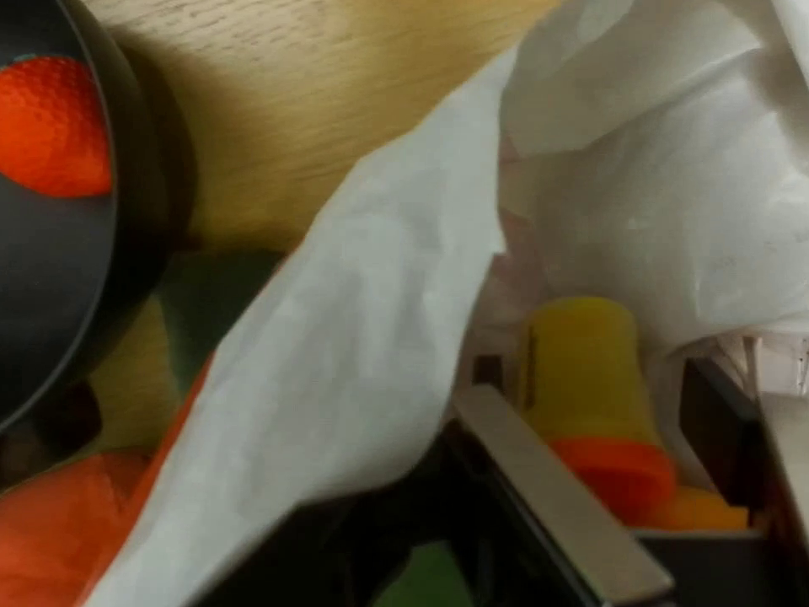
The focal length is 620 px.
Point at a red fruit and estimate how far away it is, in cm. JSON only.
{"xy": [44, 142], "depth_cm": 20.2}
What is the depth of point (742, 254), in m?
0.208
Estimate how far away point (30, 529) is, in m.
0.182
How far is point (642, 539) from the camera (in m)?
0.087
